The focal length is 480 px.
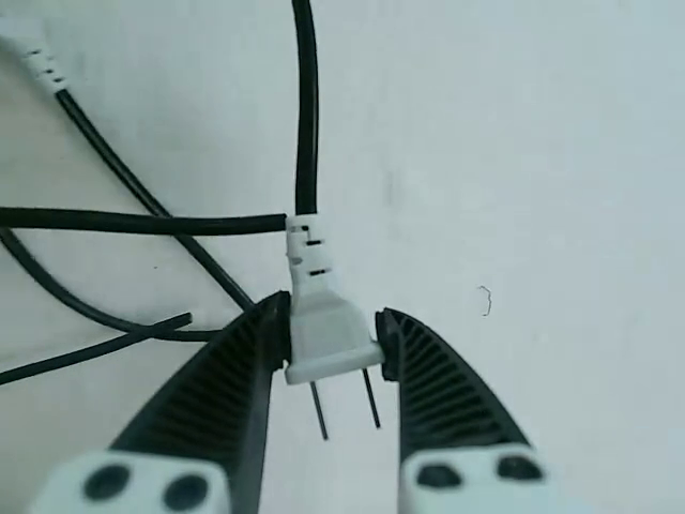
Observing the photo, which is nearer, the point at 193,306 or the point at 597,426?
the point at 193,306

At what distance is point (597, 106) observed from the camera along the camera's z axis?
211 mm

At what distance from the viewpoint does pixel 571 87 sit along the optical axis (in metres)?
0.208

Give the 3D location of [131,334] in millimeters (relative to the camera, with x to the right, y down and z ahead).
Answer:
(-89, 31, 194)

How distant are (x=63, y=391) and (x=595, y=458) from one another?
244 mm

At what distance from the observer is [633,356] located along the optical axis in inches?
9.13

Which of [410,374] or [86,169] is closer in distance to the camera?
[410,374]

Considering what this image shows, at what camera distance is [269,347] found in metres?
0.114

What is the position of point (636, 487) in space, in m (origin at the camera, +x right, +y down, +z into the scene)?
(0.143, 0.116, 0.244)

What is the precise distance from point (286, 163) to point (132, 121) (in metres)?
0.060

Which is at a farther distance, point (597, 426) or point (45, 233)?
point (597, 426)

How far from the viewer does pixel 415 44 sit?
0.647ft

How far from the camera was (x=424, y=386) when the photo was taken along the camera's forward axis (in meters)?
0.099

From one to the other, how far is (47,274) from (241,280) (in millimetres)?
73

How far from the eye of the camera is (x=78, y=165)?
0.186 m

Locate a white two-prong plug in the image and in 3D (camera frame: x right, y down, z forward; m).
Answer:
(322,341), at (-0.008, 0.021, 0.120)

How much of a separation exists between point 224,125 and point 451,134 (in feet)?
0.306

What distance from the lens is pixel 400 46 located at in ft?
0.645
